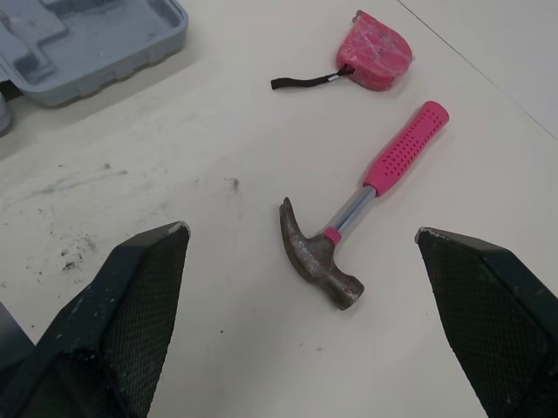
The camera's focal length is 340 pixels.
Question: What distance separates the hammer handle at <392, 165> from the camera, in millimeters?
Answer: 235

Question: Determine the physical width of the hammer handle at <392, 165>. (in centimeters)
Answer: 2.0

